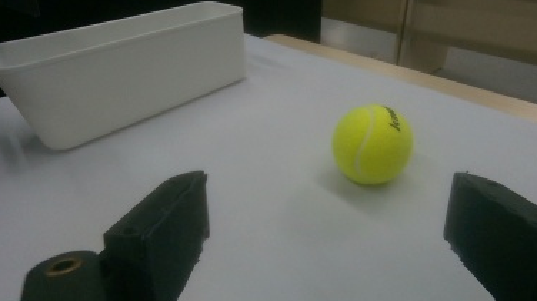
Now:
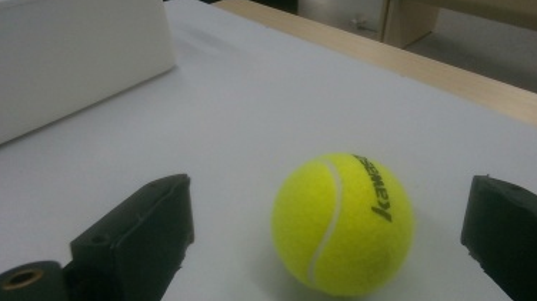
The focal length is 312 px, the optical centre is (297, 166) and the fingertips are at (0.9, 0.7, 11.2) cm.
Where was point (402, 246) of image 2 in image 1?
[406, 146]
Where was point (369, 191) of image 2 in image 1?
[387, 116]
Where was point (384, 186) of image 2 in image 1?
[396, 116]
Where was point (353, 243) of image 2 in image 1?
[379, 139]
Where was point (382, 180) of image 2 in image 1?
[395, 113]
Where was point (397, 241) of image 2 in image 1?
[403, 143]
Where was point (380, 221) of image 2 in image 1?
[394, 130]
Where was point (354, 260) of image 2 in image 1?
[380, 151]
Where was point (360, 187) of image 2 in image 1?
[383, 115]
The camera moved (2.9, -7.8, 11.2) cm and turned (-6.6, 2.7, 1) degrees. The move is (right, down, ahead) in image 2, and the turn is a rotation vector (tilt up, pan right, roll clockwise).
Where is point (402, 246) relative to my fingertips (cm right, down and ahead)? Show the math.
In image 1: (406, 146)
Lens distortion: small
Without the rotation = (406, 146) rotated by (6.6, -2.7, -1) degrees = (391, 108)
Disparity in y = 108 - 246 = -138 px
Pixels from centre = 108 - 166 = -58 px
Depth = (focal length * move down - pixels from centre * move ahead) / disparity = (312 * (-7.8) - (-58) * 11.2) / (-138) = (-2433.6 - (-649.6)) / (-138) = -1784 / (-138) = 12.9 cm
Right of the camera = (x - centre x) * depth / focal length = (402 - 297) * 12.9 / 312 = 4.3 cm
Down from the camera = (y - centre y) * depth / focal length = (246 - 166) * 12.9 / 312 = 3.3 cm
From the fingertips = (right, down, depth) - fingertips = (4.3, 3.3, 12.9) - (0.9, 0.7, 11.2) = (3.4, 2.6, 1.7) cm
Is that point where the fingertips would close? no
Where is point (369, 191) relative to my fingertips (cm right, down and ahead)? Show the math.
In image 1: (387, 116)
Lens distortion: small
Without the rotation = (387, 116) rotated by (6.6, -2.7, -1) degrees = (372, 78)
Disparity in y = 78 - 191 = -113 px
Pixels from centre = 78 - 166 = -88 px
Depth = (focal length * move down - pixels from centre * move ahead) / disparity = (312 * (-7.8) - (-88) * 11.2) / (-113) = (-2433.6 - (-985.6)) / (-113) = -1448 / (-113) = 12.8 cm
Right of the camera = (x - centre x) * depth / focal length = (369 - 297) * 12.8 / 312 = 3.0 cm
Down from the camera = (y - centre y) * depth / focal length = (191 - 166) * 12.8 / 312 = 1.0 cm
From the fingertips = (right, down, depth) - fingertips = (3.0, 1.0, 12.8) - (0.9, 0.7, 11.2) = (2.1, 0.3, 1.6) cm
Is that point where the fingertips would close? maybe
